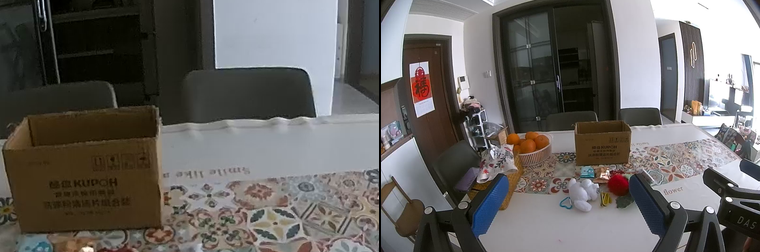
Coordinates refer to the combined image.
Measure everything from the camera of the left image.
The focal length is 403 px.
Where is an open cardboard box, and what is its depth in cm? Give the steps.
Pixel: (86, 171)
Edge pixels: (6, 173), (161, 167)
Apparent size = sqrt((161 - 6)^2 + (173 - 167)^2) = 155 px
Physical size: about 23.3 cm
Distance = focal length * physical size / apparent size = 403 * 23.3 / 155 = 60.6 cm
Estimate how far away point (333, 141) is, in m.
0.863
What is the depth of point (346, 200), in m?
0.655
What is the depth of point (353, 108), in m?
3.138
